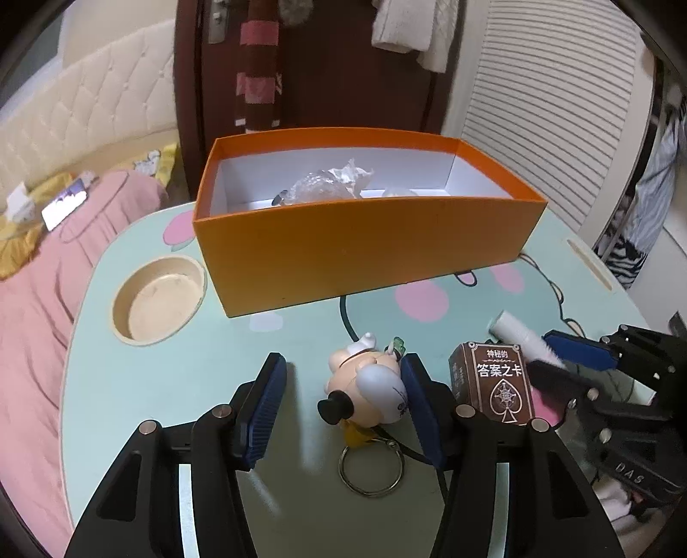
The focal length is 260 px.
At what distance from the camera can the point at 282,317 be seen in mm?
149

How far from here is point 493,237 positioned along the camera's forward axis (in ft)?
0.54

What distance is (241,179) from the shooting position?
200mm

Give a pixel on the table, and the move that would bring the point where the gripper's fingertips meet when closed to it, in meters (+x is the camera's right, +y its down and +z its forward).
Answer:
[180,386], offset (-0.085, 0.015, -0.018)

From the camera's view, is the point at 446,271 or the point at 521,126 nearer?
the point at 446,271

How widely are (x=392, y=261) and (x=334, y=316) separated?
0.05 metres

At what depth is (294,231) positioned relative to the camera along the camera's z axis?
4.48 inches

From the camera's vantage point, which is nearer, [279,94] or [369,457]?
[369,457]

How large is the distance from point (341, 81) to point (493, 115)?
1.437ft

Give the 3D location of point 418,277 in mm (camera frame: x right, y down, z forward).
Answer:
(51, -10, 173)

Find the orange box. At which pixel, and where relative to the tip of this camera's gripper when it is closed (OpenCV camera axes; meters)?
(366, 241), offset (0.012, -0.060, 0.001)

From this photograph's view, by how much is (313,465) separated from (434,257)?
137 millimetres

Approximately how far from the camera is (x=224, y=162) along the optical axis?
183 mm

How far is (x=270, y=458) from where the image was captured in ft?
0.32

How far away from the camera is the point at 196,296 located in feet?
0.51

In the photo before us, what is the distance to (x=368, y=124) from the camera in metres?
0.68

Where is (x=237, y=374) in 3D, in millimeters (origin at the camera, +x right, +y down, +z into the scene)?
(-54, 42, 123)

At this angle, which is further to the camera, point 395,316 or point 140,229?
point 140,229

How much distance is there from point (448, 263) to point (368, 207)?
86 millimetres
